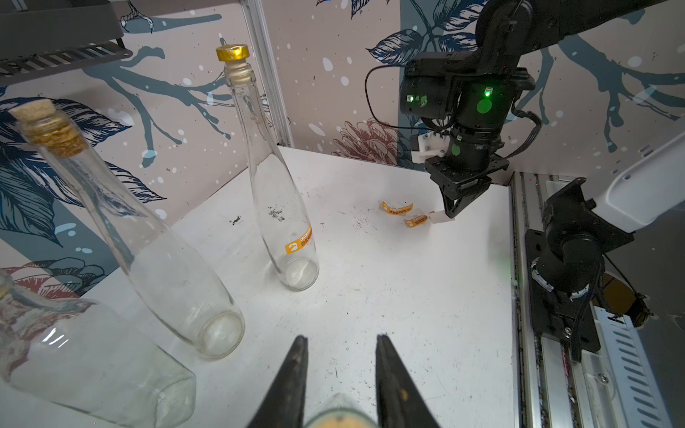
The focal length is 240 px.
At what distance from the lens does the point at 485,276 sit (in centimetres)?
40.9

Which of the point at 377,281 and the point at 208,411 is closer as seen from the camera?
the point at 208,411

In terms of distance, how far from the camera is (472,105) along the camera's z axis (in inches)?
11.02

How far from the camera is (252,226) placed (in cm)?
55.6

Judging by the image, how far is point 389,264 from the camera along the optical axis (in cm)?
44.5

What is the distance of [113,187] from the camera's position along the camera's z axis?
0.207 metres

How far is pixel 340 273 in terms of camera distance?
0.441 meters

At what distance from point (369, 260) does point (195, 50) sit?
2.034 ft

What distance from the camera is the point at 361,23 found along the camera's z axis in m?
0.551

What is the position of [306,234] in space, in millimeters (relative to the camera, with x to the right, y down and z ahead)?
(-52, 35, 360)

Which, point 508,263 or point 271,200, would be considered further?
point 508,263

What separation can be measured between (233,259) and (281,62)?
0.567m

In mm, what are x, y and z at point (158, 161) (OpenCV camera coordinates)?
(-428, -104, 564)

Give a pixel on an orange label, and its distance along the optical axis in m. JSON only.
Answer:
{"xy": [298, 242], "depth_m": 0.351}

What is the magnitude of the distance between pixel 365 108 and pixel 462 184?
443 mm

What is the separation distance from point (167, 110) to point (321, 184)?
393 mm

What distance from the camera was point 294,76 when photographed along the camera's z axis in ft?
2.406

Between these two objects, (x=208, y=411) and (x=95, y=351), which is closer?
(x=95, y=351)
